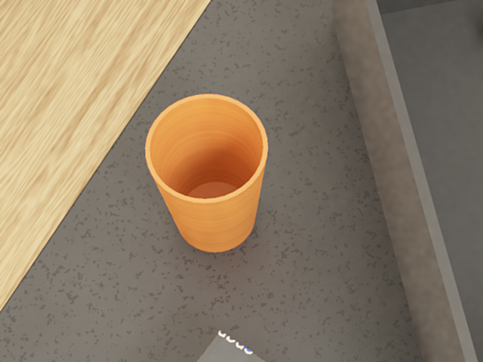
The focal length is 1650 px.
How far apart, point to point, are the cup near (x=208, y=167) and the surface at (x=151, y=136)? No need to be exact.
In the real scene, the cup near (x=208, y=167) and the surface at (x=151, y=136) are separated by 0.1 m, point to point.
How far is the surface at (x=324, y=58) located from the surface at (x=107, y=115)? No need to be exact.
The vector from the surface at (x=324, y=58) to the surface at (x=107, y=115) has a length of 1.1 m.
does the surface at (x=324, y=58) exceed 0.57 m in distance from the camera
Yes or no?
Yes.
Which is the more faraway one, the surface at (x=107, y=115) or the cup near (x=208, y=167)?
Checking the surface at (x=107, y=115) against the cup near (x=208, y=167), the farther from the camera turns out to be the surface at (x=107, y=115).
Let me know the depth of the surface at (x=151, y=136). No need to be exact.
The estimated depth of the surface at (x=151, y=136) from the camera is 1.1 m.
